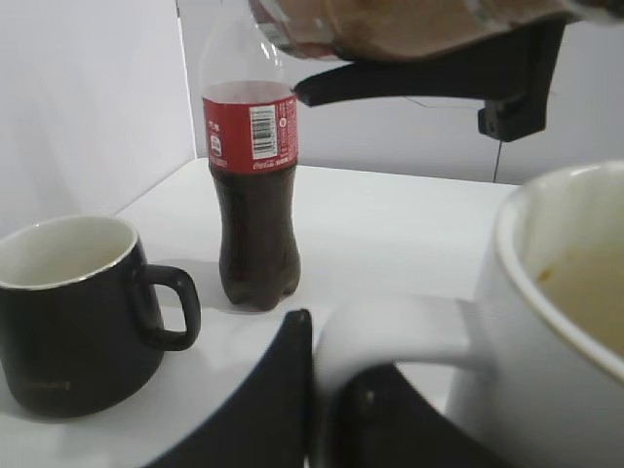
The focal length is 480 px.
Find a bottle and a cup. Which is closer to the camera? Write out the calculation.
Bottle: at (250, 102), depth ≈ 28.8 cm
Cup: at (85, 340), depth ≈ 25.3 cm
Depths: 25.3 < 28.8
Closer: cup
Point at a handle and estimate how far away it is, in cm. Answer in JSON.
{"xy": [170, 277], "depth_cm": 26.9}
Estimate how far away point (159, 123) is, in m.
0.564
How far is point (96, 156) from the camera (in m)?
0.462
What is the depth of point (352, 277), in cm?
39.6
